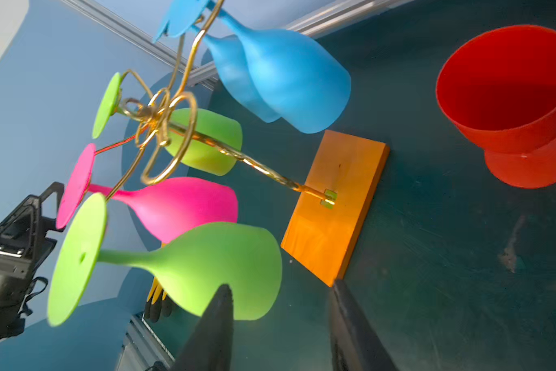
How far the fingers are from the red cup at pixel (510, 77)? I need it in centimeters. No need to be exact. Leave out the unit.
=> 28
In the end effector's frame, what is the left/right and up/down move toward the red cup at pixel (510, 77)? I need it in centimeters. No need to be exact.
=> right 21; up 3
